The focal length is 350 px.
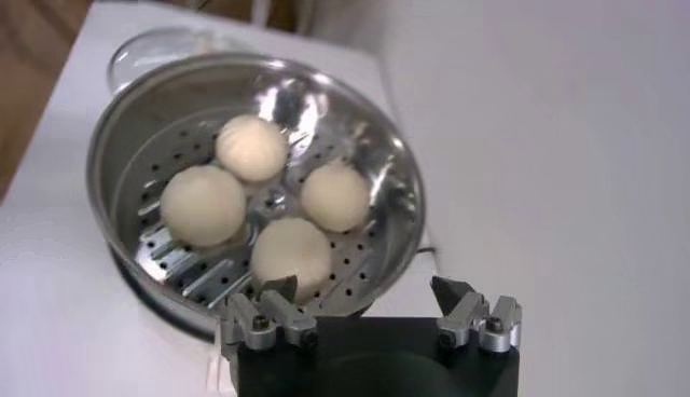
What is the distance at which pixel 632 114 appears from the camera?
1.081 feet

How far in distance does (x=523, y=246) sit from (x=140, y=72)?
0.66 meters

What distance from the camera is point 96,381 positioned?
0.37m

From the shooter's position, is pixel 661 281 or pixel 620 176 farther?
pixel 620 176

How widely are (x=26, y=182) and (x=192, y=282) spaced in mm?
321

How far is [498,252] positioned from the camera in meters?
0.47

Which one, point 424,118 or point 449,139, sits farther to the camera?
point 424,118

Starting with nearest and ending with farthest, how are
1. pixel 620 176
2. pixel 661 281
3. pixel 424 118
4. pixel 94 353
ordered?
pixel 661 281
pixel 620 176
pixel 94 353
pixel 424 118

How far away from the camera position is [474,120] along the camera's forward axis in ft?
1.77

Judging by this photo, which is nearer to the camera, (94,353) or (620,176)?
(620,176)

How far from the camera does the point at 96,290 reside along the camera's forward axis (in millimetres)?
410

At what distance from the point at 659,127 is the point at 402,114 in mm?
490

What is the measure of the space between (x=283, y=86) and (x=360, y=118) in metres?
0.10

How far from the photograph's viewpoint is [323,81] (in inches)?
16.28

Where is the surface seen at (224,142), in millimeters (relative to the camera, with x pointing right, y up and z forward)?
(-130, 60, 369)

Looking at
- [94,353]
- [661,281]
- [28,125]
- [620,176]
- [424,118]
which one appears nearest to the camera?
[661,281]

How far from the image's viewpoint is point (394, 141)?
1.293ft

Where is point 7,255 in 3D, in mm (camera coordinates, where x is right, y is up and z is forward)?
(-391, -63, 401)

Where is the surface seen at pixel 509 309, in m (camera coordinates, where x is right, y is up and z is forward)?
(0.074, -0.050, 0.162)

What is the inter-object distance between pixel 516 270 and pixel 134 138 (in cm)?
45.7

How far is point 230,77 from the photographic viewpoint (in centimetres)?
39.7

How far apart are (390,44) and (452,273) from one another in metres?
0.56

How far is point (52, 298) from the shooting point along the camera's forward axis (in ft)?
1.28
